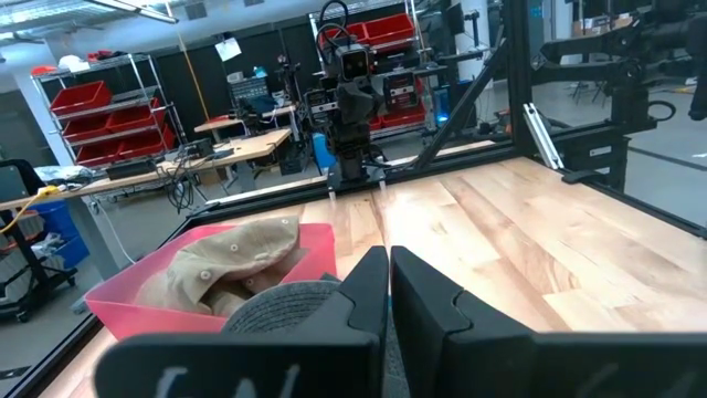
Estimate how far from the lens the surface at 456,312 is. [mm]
It's roughly 65mm from the lens.
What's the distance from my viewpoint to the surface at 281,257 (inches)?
It's roughly 16.5in from the lens.
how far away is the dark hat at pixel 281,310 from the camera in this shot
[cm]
About 25.5cm from the camera.
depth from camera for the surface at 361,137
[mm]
It's 739mm away.
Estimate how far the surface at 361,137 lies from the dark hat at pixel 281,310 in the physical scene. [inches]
Somewhere around 20.9in.
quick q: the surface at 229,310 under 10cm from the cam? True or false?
False.
